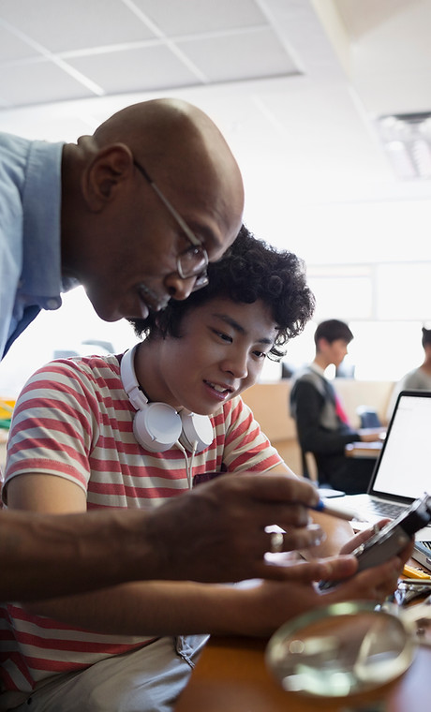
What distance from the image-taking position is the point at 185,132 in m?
1.03

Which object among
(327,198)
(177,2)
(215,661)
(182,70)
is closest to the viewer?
(215,661)

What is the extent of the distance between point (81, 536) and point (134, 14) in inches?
141

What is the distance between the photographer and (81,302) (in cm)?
736

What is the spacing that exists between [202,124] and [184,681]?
2.66 feet

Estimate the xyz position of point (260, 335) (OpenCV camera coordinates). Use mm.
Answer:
(86, -39, 1354)

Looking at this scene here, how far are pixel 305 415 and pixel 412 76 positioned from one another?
2.32 metres

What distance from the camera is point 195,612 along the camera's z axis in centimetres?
85

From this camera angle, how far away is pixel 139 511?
653 millimetres

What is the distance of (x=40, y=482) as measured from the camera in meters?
0.97

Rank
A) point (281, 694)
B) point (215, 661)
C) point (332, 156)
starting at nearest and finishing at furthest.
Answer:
point (281, 694)
point (215, 661)
point (332, 156)

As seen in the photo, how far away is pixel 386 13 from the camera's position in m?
4.00

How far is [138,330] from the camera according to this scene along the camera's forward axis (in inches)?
57.3

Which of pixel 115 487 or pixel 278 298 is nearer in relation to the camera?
pixel 115 487

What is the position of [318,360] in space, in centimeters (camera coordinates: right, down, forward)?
(66, 3, 449)

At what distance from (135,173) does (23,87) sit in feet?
13.4

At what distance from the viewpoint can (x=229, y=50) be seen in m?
3.99

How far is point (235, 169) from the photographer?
110 cm

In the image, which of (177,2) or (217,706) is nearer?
(217,706)

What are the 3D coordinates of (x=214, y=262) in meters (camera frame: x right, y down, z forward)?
(0.00, -0.18, 1.33)

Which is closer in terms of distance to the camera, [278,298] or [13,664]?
[13,664]

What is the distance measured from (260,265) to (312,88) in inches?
141

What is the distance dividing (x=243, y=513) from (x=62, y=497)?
0.41 m
